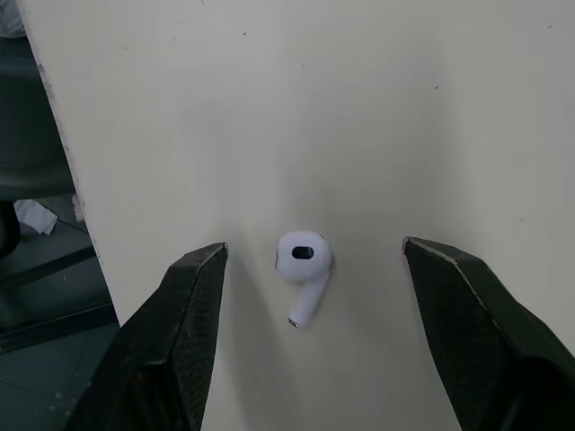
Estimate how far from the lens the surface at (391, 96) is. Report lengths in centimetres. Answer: ~10 centimetres
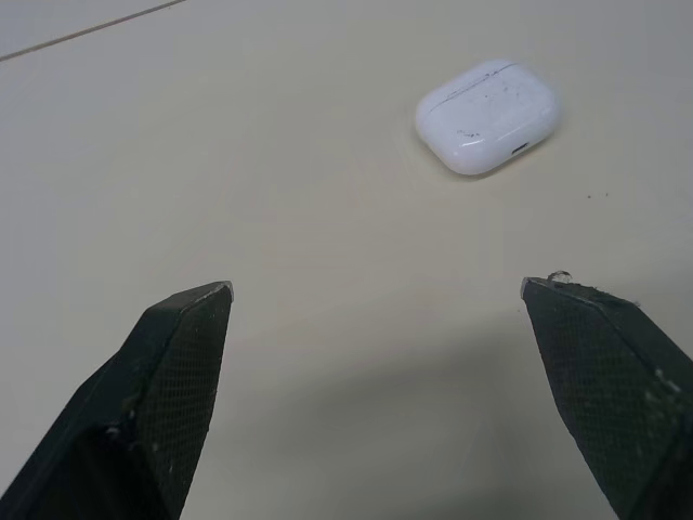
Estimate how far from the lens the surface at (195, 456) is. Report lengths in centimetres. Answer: ~7 centimetres
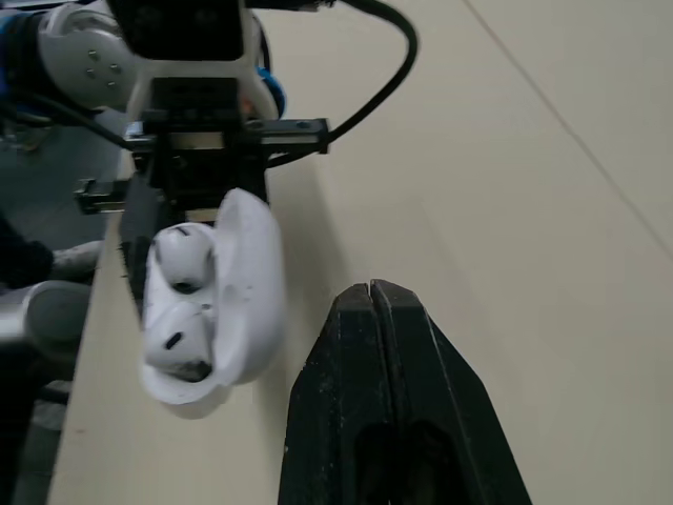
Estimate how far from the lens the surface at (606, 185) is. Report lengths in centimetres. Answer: ~31 centimetres
